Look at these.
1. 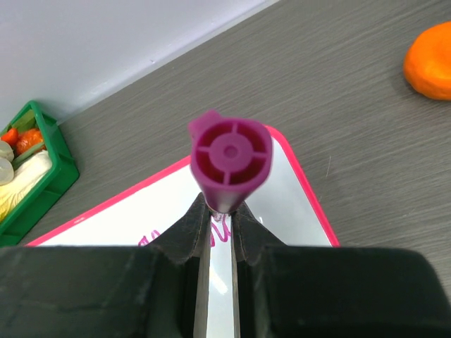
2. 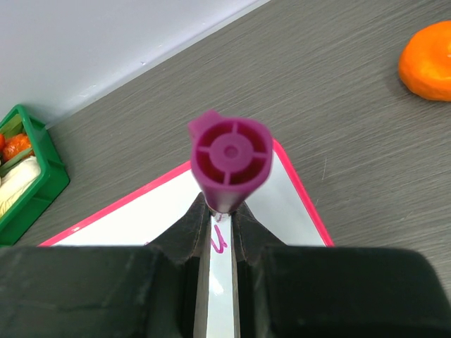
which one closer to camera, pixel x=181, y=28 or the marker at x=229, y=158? marker at x=229, y=158
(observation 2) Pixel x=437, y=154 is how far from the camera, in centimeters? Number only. 29.1
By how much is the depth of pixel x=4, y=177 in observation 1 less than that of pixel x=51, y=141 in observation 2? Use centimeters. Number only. 11.2
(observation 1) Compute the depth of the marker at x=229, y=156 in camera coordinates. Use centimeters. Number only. 5.6
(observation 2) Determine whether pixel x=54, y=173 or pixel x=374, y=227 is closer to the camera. pixel x=374, y=227
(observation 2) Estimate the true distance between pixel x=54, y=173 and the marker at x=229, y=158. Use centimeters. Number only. 54.1
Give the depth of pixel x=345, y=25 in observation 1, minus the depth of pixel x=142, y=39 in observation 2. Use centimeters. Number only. -13.3
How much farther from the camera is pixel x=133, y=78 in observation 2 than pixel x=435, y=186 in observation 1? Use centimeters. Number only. 27.6
